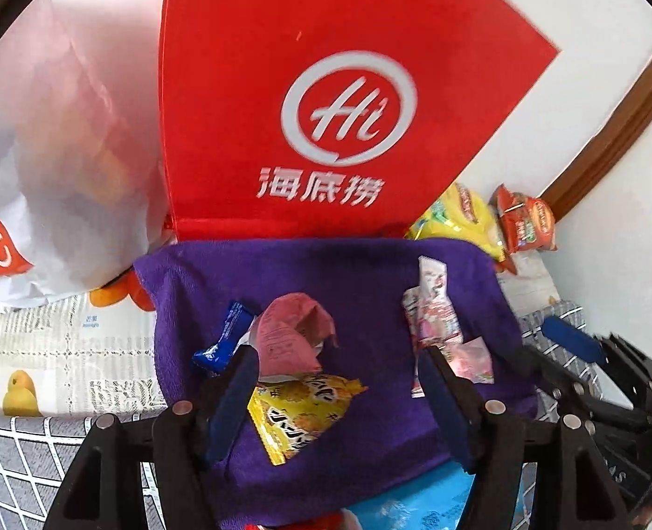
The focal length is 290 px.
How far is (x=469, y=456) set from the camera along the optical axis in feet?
0.189

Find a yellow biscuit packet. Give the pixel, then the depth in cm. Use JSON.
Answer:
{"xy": [297, 414], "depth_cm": 16.0}

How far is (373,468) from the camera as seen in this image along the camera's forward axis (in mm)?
178

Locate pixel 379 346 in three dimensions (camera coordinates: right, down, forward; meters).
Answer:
(0.047, 0.072, 0.245)

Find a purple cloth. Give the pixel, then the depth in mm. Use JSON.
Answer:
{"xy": [371, 274], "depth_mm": 278}

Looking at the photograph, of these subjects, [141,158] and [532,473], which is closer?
[141,158]

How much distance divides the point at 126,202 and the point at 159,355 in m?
0.112

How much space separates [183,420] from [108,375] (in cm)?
16.5

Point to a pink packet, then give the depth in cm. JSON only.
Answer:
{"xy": [287, 335], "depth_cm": 15.5}

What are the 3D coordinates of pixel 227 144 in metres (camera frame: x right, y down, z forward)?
(-0.060, -0.074, 0.158)

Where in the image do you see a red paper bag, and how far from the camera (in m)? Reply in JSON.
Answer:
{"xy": [343, 106], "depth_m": 0.152}

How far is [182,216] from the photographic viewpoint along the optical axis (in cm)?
19.9

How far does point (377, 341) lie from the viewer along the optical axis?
0.812 feet

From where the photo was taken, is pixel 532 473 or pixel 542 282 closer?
pixel 532 473

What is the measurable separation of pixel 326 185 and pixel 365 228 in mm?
67

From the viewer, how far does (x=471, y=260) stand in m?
0.310

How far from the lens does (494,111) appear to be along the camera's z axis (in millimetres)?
157

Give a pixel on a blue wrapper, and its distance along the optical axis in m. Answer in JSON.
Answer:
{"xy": [225, 337], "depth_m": 0.188}

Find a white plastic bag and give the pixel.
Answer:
[40, 176]

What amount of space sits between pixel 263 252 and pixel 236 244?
2.4 cm

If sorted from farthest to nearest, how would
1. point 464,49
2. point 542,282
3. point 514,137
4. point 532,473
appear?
point 542,282
point 514,137
point 532,473
point 464,49

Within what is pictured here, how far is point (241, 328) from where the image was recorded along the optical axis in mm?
201

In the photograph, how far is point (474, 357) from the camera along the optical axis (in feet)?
0.818
